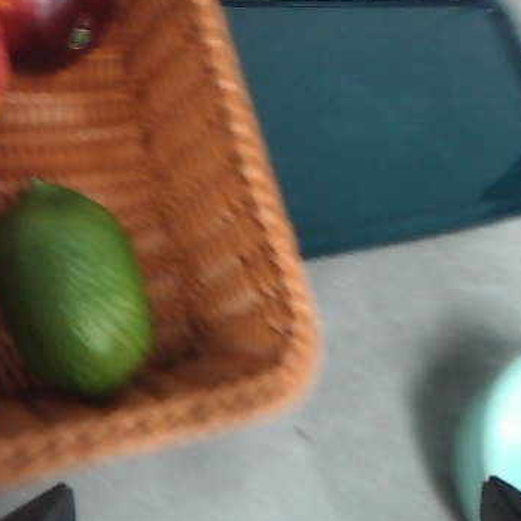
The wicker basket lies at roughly 0.292 metres from the camera.
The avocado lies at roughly 0.243 metres from the camera.
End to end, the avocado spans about 0.089 metres.
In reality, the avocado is 0.052 metres wide.
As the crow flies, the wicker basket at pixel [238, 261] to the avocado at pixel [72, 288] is 0.077 metres.
